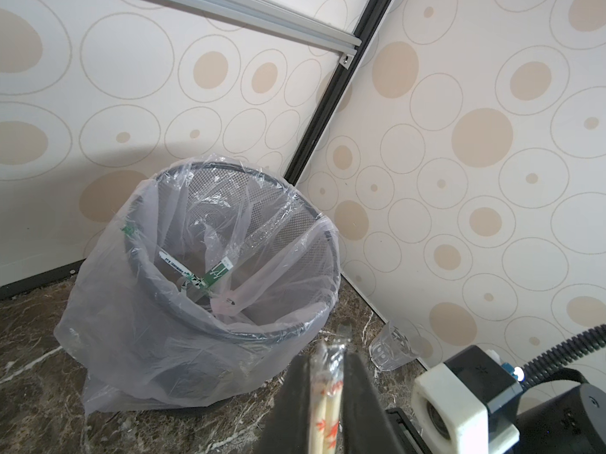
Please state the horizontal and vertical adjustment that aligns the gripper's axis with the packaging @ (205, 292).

Left by 14.9 cm; down by 16.2 cm

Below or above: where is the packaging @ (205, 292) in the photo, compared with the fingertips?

Above

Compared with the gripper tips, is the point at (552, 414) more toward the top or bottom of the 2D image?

Bottom

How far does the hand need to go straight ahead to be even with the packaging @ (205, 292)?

Approximately 21.2 cm

